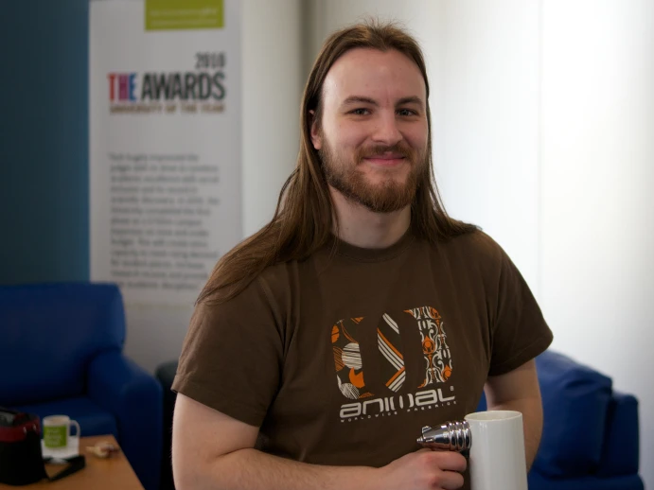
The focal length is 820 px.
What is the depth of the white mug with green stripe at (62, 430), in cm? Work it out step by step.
Edge pixels: (42, 431), (80, 431)
Real size ≈ 11.7 cm
Apparent size = 80 - 42 = 38 px
Depth = focal length * real size / apparent size = 820 * 11.7 / 38 = 252.5 cm
